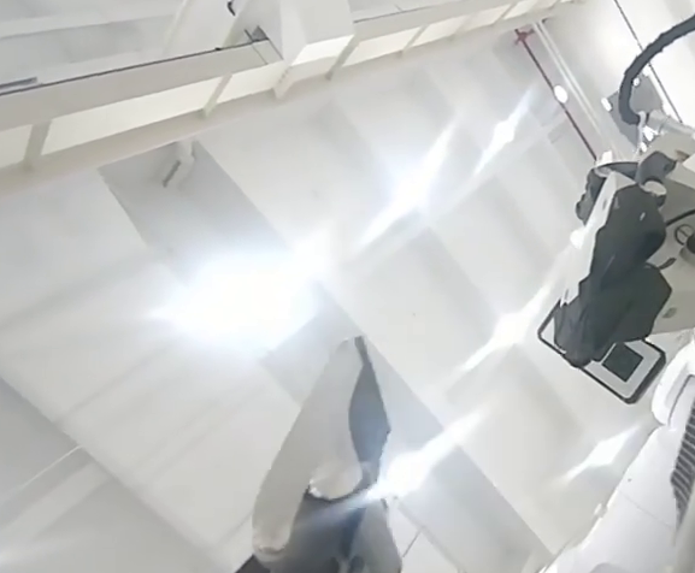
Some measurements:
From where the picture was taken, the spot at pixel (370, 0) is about 619.1 cm away.
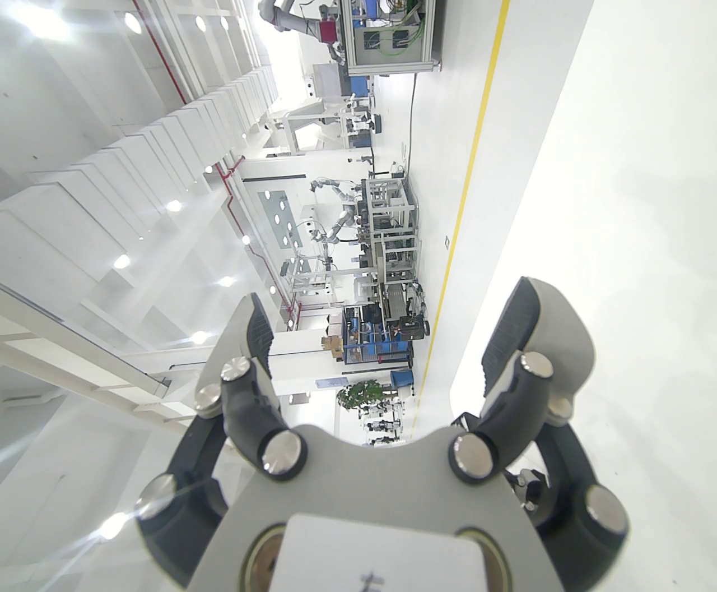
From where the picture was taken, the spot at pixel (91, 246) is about 294.9 cm away.
